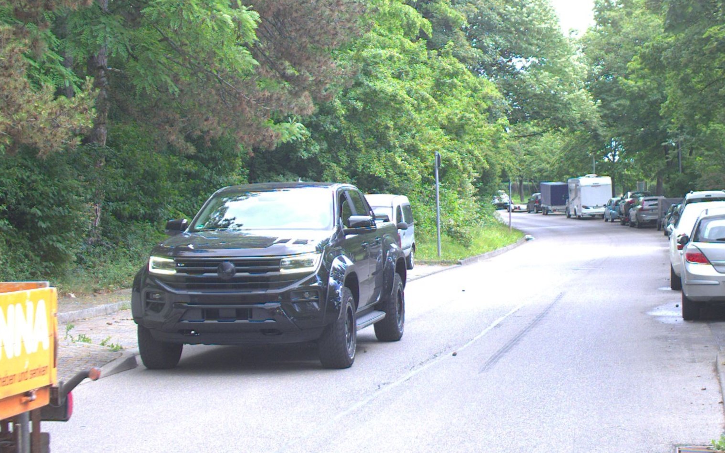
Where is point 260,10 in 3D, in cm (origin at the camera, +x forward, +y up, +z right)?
(2585, 340, -161)

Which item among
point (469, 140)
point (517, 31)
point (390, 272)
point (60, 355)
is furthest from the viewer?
point (517, 31)

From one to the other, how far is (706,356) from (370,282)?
3442mm

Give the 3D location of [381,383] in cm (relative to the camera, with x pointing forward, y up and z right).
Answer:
(1434, -137, 17)

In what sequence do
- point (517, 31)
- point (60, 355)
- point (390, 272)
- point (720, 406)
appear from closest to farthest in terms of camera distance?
1. point (60, 355)
2. point (720, 406)
3. point (390, 272)
4. point (517, 31)

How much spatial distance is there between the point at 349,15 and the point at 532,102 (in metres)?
48.0

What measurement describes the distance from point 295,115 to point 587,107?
141 feet

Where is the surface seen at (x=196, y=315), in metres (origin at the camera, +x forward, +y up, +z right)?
(15.32, -0.83, -1.56)

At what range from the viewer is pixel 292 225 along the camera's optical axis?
61.1 feet

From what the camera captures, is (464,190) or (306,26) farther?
(464,190)

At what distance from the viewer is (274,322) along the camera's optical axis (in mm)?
15204

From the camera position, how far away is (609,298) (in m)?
26.5

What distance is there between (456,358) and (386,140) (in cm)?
3079

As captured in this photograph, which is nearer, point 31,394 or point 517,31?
point 31,394

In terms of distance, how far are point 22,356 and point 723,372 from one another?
31.3ft

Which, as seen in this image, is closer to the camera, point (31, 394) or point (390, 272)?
point (31, 394)

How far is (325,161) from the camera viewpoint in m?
44.9

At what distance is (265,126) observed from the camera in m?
32.0

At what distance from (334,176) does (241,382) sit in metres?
30.1

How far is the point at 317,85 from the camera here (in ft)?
104

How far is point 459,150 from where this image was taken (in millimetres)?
45848

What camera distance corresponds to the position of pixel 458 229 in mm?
52223

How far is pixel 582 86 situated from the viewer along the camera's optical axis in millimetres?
78284
